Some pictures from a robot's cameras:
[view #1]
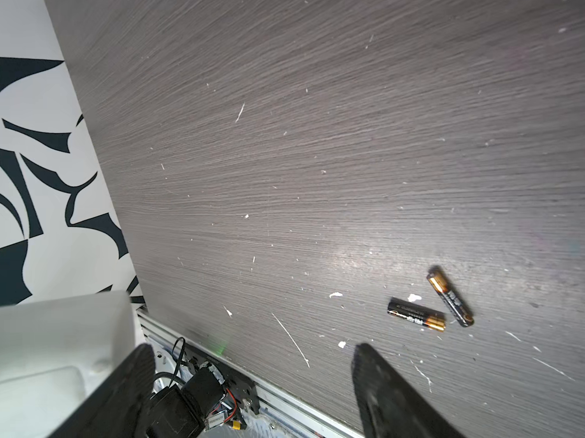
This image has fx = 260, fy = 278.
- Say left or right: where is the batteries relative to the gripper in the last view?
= right
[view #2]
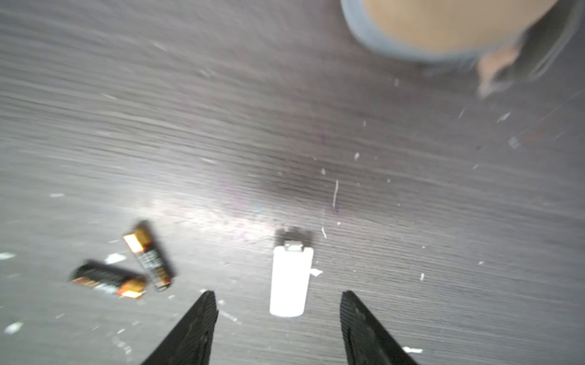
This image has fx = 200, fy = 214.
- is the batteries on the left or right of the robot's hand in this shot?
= left
